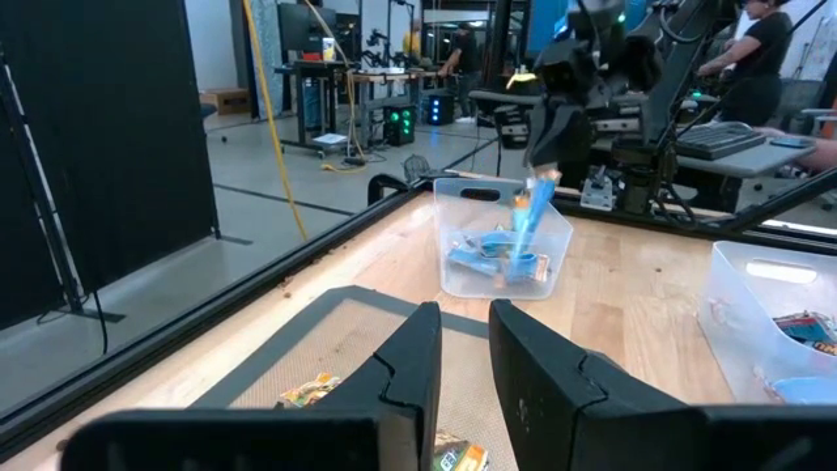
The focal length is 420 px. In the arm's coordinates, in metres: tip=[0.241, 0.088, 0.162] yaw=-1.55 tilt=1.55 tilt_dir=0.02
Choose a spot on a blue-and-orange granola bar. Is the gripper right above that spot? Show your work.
Blue-and-orange granola bar: pixel (529, 216)
Going straight down, the gripper lands: below the picture
Error right in the picture ≈ 0.111 m
Error up in the picture ≈ 0.348 m
Picture right, in the arm's axes = (cos(yaw), sin(yaw)) = (cos(-1.55), sin(-1.55)) = (0.021, -1.000)
Picture up, in the arm's axes = (-sin(yaw), cos(yaw)) = (1.000, 0.021)
Move = error right × picture right + error up × picture up = 0.111 × (0.021, -1.000) + 0.348 × (1.000, 0.021) = (0.350, -0.104) m
Goal = tip + move = (0.241, 0.088) + (0.350, -0.104) = (0.591, -0.016) m
Distance to move = √(0.350² + (-0.104)²) = 0.365 m
Lined up (within 0.02 m)? 0.365 ≥ 0.02, so no
